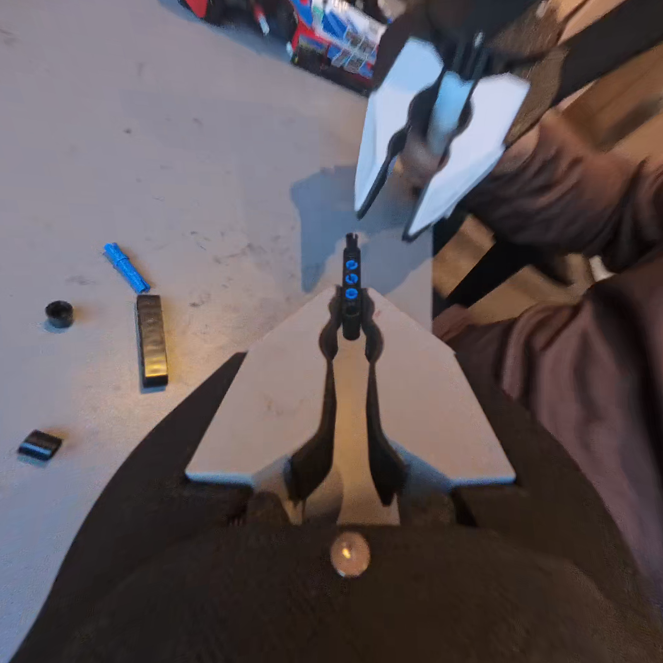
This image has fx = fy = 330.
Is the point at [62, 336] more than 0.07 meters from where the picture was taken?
yes
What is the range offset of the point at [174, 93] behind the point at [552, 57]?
0.043 meters
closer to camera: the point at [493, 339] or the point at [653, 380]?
the point at [653, 380]
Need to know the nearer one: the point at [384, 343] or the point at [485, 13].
the point at [384, 343]
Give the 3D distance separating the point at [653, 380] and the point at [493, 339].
0.115 meters
